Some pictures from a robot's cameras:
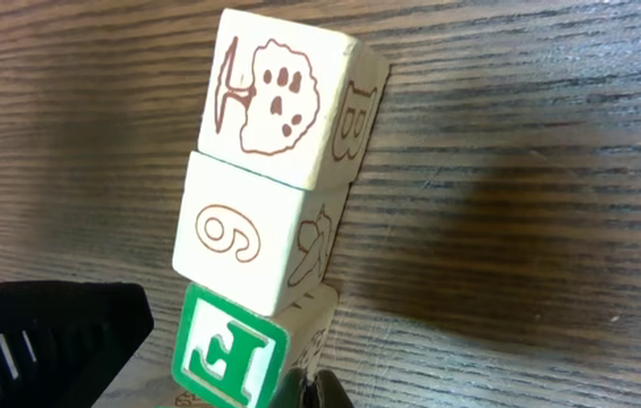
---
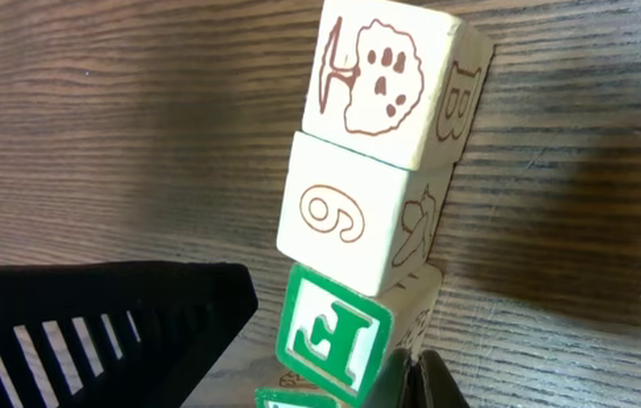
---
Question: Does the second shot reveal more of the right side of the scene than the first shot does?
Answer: No

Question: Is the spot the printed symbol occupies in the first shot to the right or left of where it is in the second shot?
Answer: Left

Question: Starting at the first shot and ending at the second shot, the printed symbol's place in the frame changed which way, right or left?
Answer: Right

